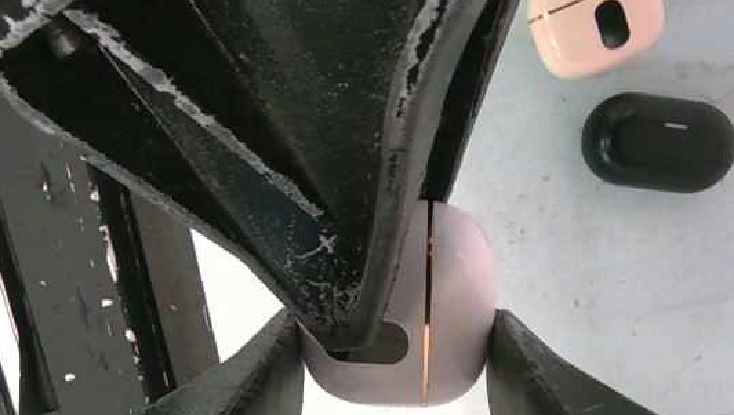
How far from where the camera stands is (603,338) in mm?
273

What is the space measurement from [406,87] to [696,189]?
0.226 meters

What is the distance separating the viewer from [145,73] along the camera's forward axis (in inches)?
3.05

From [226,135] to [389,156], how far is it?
0.024m

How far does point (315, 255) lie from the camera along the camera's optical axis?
10.0cm

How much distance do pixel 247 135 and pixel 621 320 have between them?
24.0 cm

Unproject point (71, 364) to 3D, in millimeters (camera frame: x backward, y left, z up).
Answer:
(-264, 131, -70)

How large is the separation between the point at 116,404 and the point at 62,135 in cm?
21.3

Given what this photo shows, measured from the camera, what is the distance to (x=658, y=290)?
27.1cm

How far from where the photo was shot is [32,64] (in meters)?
0.085

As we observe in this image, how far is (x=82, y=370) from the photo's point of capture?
0.265 metres

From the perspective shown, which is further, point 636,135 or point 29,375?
point 29,375

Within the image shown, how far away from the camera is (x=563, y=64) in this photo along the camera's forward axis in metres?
0.242

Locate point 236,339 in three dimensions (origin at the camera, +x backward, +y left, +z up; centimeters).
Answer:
(-26.8, 5.9, -6.0)

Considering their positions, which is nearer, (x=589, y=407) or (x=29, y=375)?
(x=589, y=407)

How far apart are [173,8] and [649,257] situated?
0.252 m

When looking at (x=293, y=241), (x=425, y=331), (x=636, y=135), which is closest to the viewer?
(x=293, y=241)

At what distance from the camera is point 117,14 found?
7.4cm

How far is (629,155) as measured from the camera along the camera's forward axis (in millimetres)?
242

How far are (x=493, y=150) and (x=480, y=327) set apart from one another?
148 mm

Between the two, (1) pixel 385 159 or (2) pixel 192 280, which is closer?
(1) pixel 385 159

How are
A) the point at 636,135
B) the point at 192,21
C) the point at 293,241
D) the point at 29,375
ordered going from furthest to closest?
the point at 29,375 → the point at 636,135 → the point at 293,241 → the point at 192,21

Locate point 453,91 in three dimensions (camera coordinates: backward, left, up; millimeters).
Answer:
(-109, -16, 21)
